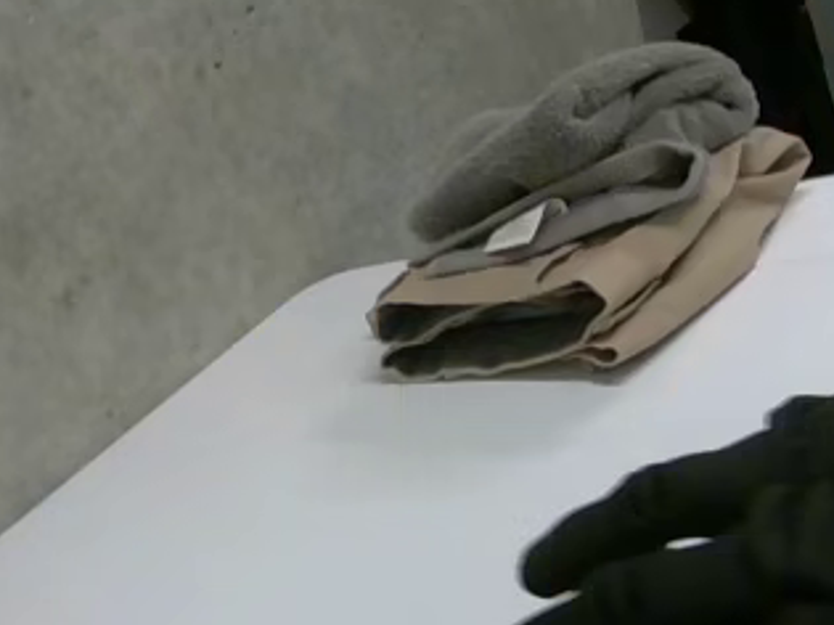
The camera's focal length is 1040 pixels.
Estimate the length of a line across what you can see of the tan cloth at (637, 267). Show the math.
Physical size ≈ 26.0 cm
Edge pixels: (386, 370), (781, 209)
Size in pixels = √((781 - 386)² + (370 - 209)²) = 427 px
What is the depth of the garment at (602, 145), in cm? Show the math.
Physical size ≈ 22.1 cm
Edge pixels: (410, 222), (749, 87)
Size in pixels = √((749 - 410)² + (222 - 87)²) = 365 px
Depth = focal length × physical size / size in pixels = 1040 × 22.1 / 365 = 63.0 cm
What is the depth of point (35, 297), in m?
0.72
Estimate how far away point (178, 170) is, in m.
0.84
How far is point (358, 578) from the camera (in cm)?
45.2
